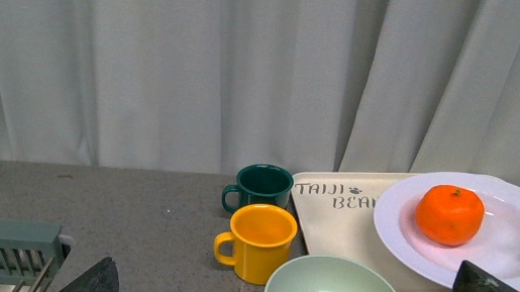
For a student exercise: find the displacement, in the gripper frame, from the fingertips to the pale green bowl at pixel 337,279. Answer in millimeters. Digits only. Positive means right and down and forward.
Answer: (90, 227, 255)
